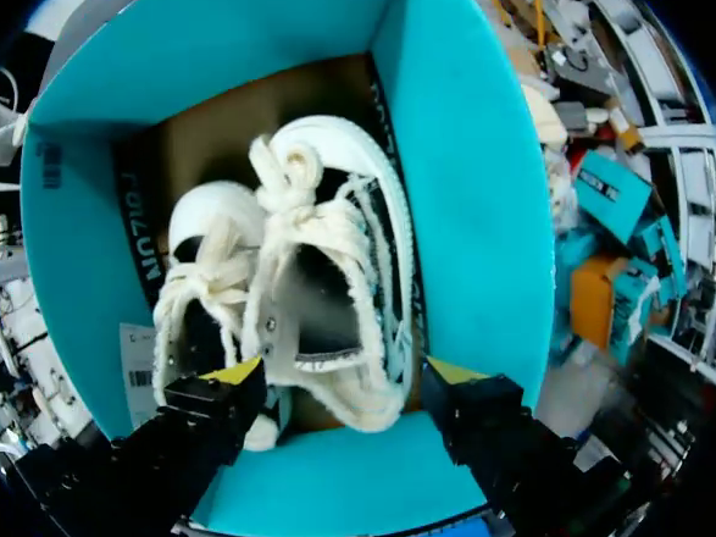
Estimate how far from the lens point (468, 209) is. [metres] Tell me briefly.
0.128 m from the camera.

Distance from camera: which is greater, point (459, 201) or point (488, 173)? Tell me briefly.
Point (459, 201) is further away.

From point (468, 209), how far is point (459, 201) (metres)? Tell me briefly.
It comes to 0.009 m.

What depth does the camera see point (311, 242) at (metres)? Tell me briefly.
Somewhere near 0.135 m.

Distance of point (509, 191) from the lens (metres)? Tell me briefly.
It's about 0.094 m away.

